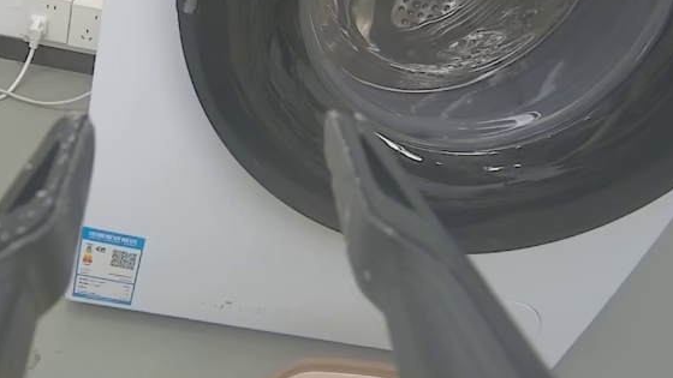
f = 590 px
Q1. Which is closest to the camera between the surface at x=532, y=293 and the surface at x=488, y=233?
A1. The surface at x=488, y=233, I think.

Q2. If you measured straight from the surface at x=532, y=293 to the surface at x=153, y=354 with a ruler, what would you get (centimetres)?
A2. Close to 44.0 cm.

Q3. Identify whichever of the surface at x=596, y=106 and the surface at x=121, y=65 lies farther from the camera.
A3. The farther one is the surface at x=596, y=106.

Q4. How far away does the surface at x=218, y=22 sit from the point where this was shot (centimetres)?
A4. The depth is 44.7 cm.

Q5. By what amount is the surface at x=153, y=354 deeper than the surface at x=334, y=70 (centimetres)?
A5. Just about 15.8 cm.

